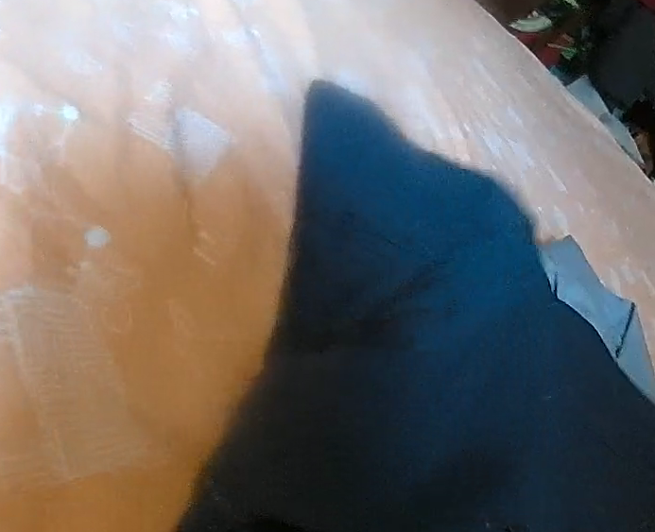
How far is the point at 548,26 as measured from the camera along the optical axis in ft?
5.08

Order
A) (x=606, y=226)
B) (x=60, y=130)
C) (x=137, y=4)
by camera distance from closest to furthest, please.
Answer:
(x=60, y=130)
(x=137, y=4)
(x=606, y=226)

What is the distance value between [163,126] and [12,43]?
0.207 feet

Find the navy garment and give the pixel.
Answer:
(432, 347)

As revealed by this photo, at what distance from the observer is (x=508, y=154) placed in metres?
0.52

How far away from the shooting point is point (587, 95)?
4.723 feet

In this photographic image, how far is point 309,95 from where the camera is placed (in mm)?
296

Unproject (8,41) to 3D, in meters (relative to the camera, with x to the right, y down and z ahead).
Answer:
(-0.105, -0.079, 0.162)

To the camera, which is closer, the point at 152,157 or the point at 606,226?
the point at 152,157

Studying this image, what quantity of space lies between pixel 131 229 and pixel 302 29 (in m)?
0.23

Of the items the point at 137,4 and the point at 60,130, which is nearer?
the point at 60,130

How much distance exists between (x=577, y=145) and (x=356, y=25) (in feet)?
1.84

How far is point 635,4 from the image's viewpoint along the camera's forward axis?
1.33m

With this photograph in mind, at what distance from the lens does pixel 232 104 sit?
239 millimetres

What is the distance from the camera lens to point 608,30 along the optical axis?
55.23 inches

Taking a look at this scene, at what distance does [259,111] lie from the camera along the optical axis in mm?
253

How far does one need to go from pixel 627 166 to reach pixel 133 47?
1176 millimetres

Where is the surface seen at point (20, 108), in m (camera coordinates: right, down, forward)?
(-0.091, -0.051, 0.152)
